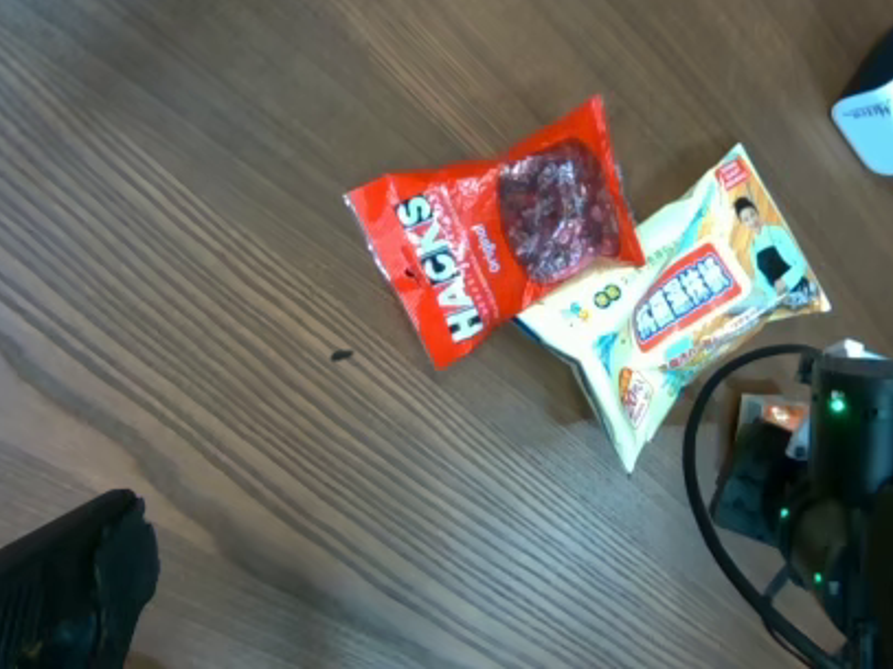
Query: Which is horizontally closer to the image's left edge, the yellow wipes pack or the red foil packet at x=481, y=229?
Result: the red foil packet
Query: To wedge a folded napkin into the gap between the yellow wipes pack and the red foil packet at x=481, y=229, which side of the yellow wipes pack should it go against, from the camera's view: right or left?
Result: left
